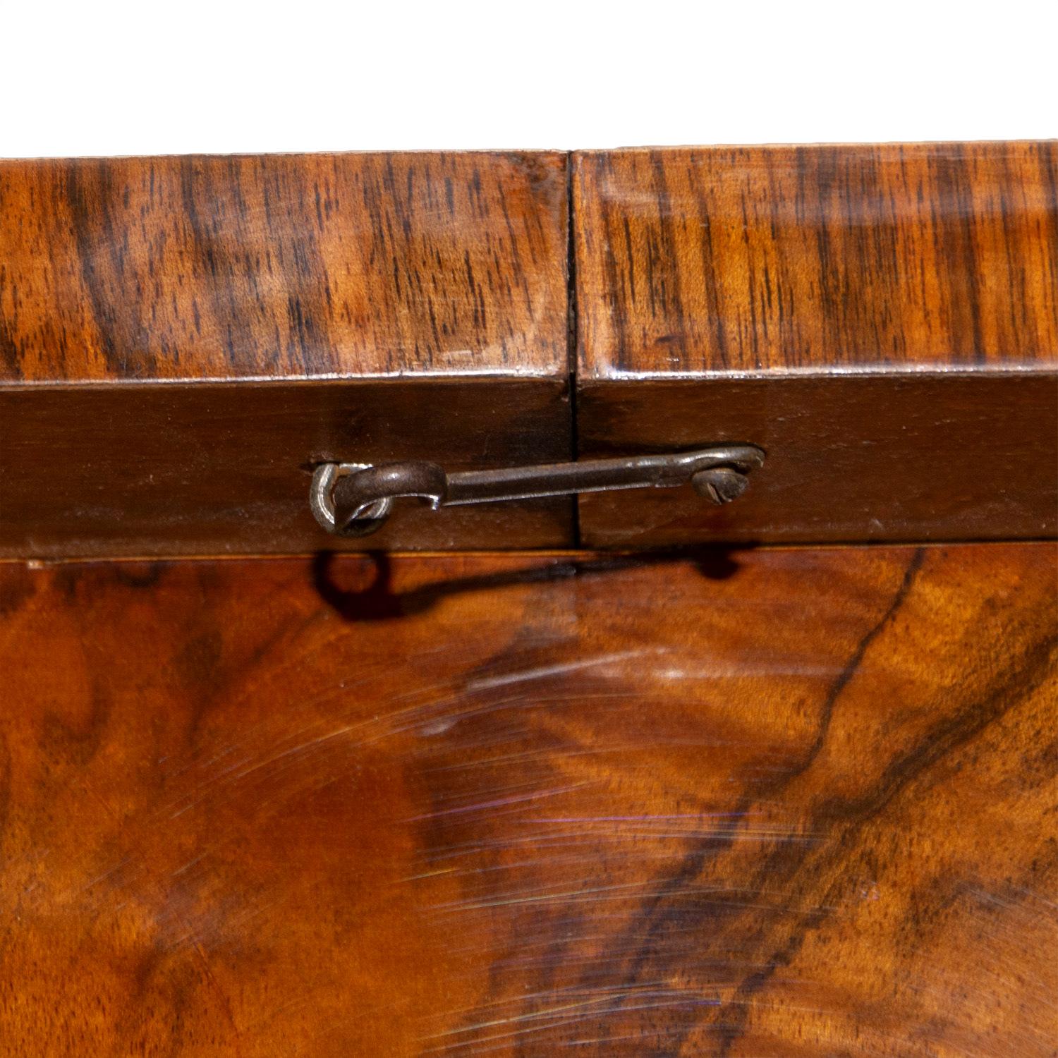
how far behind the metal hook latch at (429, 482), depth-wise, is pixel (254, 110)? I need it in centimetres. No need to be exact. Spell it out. Four centimetres
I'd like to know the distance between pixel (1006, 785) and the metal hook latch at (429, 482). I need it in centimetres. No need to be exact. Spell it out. Eight centimetres
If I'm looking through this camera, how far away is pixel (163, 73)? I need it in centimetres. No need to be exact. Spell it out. Twenty-four centimetres
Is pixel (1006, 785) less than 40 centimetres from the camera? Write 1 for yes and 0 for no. 1
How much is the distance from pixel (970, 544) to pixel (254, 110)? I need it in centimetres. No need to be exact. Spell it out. Eleven centimetres
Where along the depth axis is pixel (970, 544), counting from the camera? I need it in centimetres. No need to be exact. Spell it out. Twenty-three centimetres
